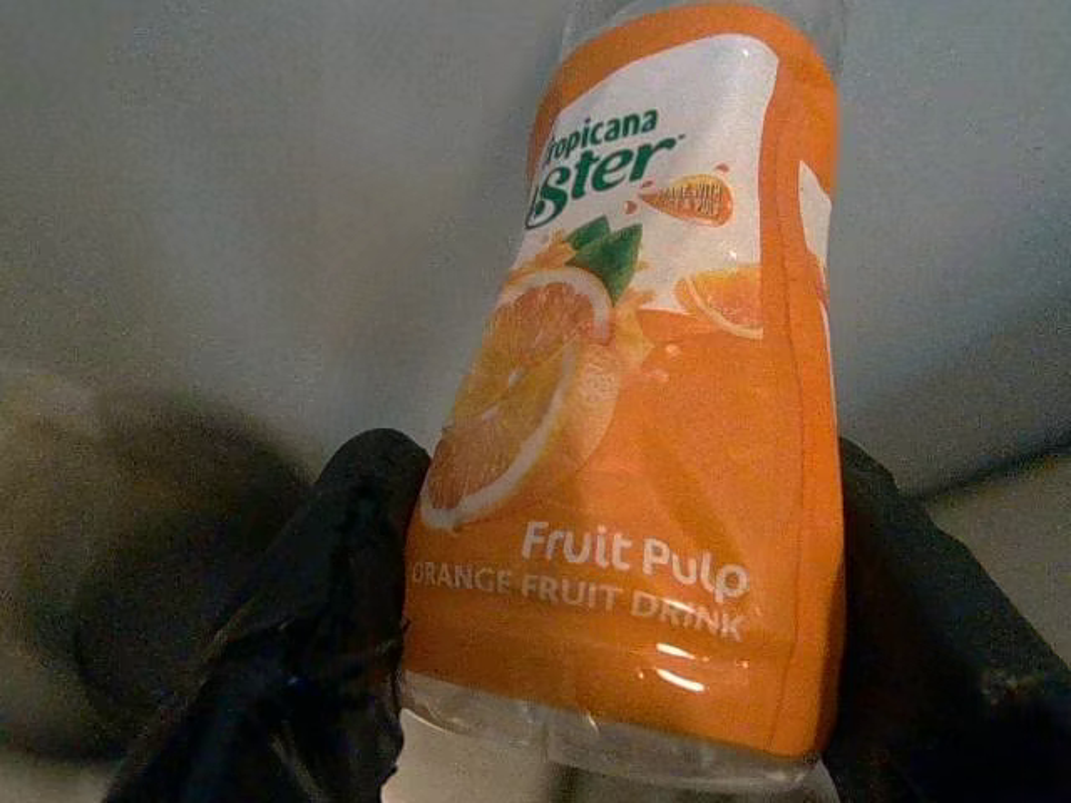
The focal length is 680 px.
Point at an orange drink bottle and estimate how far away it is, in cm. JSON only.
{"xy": [645, 402], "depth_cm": 7.0}
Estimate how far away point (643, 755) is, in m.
0.065
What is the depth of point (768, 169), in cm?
8.8
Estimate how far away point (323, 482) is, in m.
0.079
